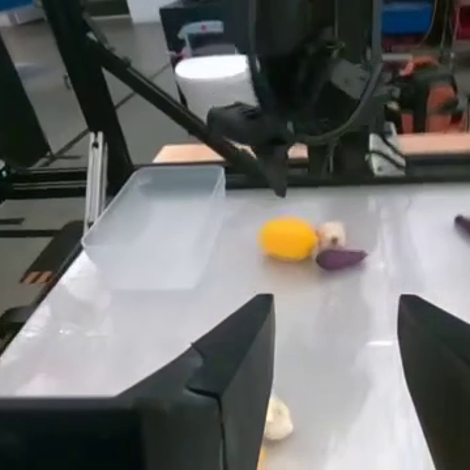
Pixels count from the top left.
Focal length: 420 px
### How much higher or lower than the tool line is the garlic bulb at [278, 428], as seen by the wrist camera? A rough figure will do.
Just 0.19 meters down.

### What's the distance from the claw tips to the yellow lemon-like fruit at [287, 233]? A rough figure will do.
About 0.39 meters.

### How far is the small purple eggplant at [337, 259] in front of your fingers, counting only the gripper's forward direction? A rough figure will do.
Roughly 0.35 meters ahead of the tips.

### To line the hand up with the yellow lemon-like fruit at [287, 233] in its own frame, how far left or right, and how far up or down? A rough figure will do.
The gripper should go 0.02 meters left and 0.11 meters down.

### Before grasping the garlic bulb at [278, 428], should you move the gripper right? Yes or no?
no

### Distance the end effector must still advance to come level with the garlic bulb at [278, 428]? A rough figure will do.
0.15 meters or so.

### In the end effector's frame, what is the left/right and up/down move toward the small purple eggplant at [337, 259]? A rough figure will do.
To line the gripper up with the small purple eggplant at [337, 259] in its own frame, it should move 0.03 meters right and 0.14 meters down.

